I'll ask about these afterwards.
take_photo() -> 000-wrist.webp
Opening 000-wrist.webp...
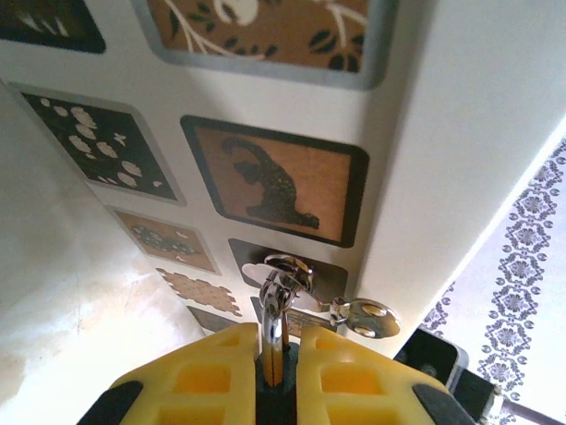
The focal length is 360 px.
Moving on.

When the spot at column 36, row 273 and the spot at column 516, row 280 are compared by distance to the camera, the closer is the spot at column 36, row 273.
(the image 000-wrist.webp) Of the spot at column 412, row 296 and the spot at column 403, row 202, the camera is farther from the spot at column 412, row 296.
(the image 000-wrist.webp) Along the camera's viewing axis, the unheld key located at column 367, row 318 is 0.087 m out.
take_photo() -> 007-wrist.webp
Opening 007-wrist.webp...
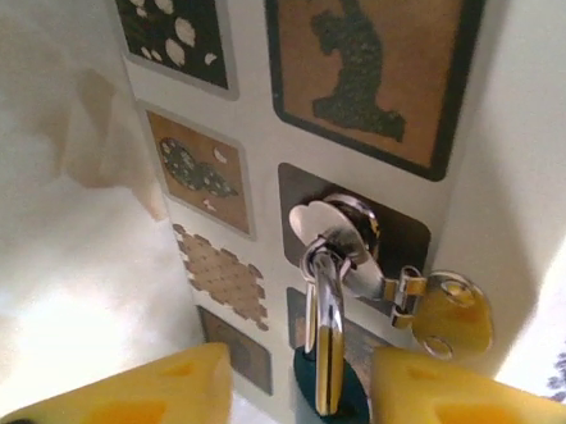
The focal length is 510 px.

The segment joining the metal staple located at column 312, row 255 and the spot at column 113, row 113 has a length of 0.050 m.
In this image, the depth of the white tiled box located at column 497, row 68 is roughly 0.058 m.
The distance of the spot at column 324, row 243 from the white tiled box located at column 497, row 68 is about 0.042 m.
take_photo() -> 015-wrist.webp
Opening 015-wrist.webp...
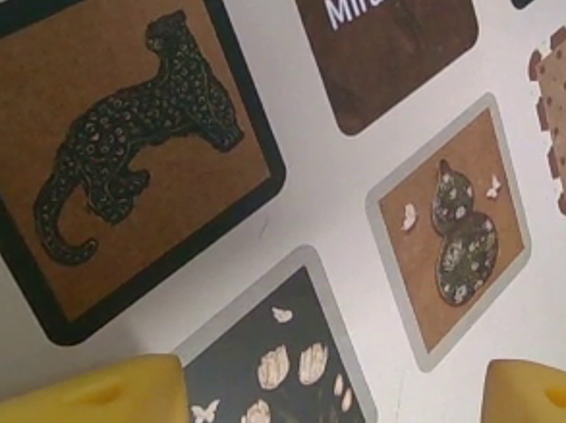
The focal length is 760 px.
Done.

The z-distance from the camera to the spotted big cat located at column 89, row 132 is 0.088 m.
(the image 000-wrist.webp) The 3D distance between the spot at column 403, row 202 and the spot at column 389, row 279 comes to 0.024 m.
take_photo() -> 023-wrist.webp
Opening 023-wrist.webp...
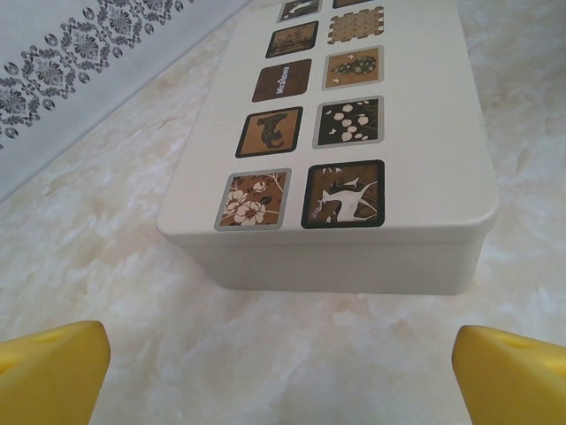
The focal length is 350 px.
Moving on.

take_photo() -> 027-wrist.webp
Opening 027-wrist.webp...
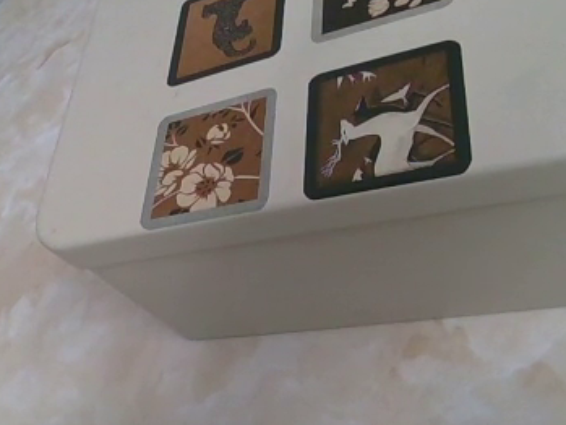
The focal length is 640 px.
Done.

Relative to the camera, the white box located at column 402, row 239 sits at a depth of 0.168 m.
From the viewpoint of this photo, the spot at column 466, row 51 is 0.158 m away.
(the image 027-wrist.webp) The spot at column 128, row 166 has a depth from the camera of 0.189 m.
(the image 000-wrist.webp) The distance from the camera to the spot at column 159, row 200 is 0.083 m.
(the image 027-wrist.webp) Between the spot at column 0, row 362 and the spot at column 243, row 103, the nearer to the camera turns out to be the spot at column 243, row 103.
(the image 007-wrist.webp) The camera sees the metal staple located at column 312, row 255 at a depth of 0.088 m.
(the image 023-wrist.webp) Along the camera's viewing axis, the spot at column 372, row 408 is 0.188 m out.
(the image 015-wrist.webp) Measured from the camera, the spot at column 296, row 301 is 0.114 m away.
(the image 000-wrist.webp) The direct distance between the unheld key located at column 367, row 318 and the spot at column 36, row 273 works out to 0.077 m.
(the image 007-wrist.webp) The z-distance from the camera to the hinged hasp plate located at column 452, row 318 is 0.085 m.
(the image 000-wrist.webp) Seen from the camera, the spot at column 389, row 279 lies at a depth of 0.075 m.
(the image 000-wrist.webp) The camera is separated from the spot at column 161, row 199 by 0.082 m.
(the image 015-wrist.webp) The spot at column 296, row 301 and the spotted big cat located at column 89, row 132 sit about 0.042 m from each other.
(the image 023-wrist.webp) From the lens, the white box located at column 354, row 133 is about 0.191 m away.
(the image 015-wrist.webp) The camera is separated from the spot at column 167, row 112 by 0.094 m.
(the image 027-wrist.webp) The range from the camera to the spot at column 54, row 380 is 0.270 m.
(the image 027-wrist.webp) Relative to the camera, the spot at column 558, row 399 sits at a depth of 0.188 m.
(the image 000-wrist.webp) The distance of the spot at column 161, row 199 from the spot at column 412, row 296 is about 0.059 m.
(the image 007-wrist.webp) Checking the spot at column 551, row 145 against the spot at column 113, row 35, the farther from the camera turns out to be the spot at column 113, row 35.
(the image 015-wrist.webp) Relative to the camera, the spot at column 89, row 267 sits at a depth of 0.090 m.
